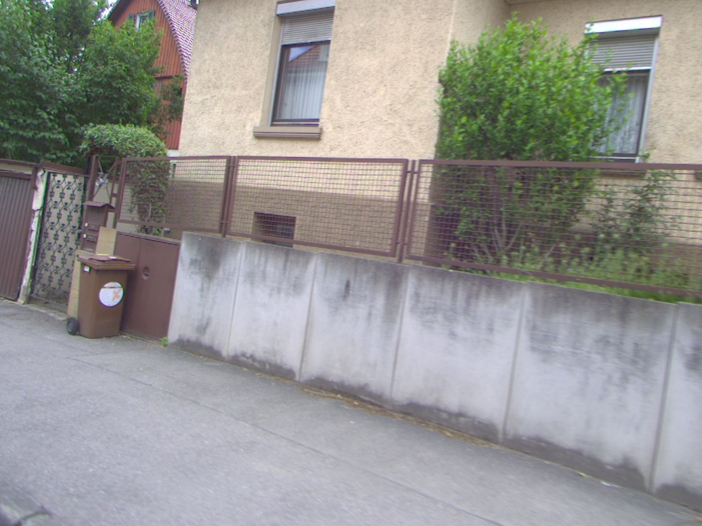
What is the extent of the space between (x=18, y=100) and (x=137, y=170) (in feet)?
13.6

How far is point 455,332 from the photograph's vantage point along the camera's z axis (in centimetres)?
396

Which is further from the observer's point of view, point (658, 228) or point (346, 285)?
point (658, 228)

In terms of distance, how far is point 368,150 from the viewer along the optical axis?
6.13 metres

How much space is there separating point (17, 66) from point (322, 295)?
8.24 m

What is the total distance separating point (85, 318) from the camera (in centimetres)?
612

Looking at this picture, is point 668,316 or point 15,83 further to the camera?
point 15,83

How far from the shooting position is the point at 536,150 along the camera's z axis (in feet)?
15.5

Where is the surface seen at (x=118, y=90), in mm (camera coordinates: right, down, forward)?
(-4905, -3531, 11287)

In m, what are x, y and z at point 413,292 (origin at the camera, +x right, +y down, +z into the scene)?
(0.53, 0.24, 4.18)

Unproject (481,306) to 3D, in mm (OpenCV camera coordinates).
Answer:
(1004, 325, 3816)

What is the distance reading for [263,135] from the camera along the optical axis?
280 inches

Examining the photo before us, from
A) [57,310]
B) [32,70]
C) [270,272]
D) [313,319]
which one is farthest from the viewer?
[32,70]

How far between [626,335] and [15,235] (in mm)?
8834

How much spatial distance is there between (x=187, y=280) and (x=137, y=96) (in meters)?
6.72

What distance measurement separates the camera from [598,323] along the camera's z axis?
333cm

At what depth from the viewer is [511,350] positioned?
369 cm

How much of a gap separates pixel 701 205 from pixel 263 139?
550 cm

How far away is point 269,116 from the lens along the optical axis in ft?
24.0

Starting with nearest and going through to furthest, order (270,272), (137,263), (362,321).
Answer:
(362,321) → (270,272) → (137,263)

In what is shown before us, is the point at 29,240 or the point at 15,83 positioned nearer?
the point at 29,240

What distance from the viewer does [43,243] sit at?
8085 millimetres

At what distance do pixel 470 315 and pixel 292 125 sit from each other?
422 centimetres
